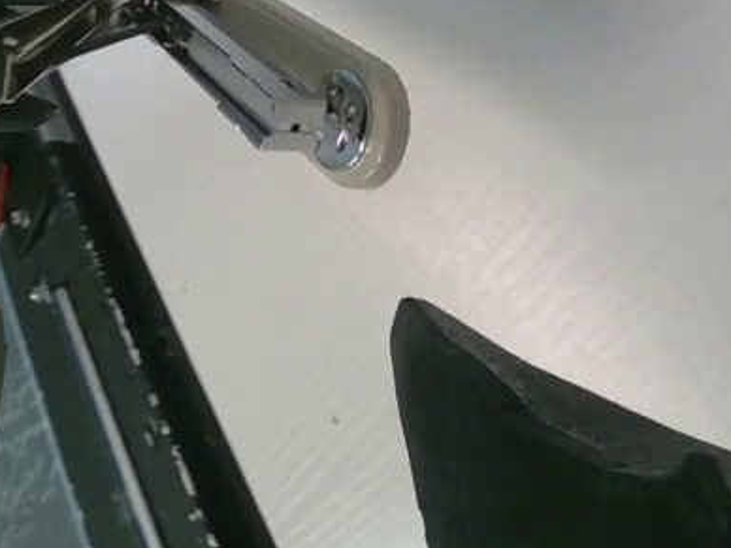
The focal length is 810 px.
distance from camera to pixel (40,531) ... 20.7 in
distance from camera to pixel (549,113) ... 10.4 in
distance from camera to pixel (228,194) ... 14.9 in
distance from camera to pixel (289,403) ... 13.9 in
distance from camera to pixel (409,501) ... 12.2 in
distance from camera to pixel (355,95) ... 8.6 in
